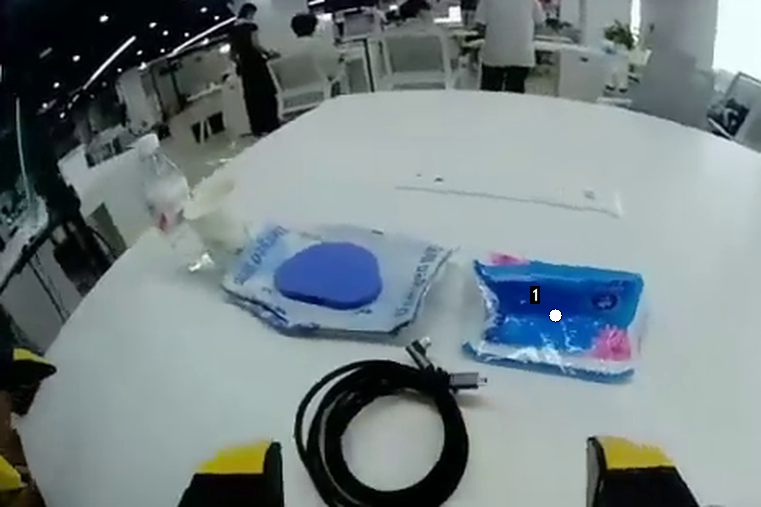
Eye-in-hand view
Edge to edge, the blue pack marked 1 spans 0.079 m.
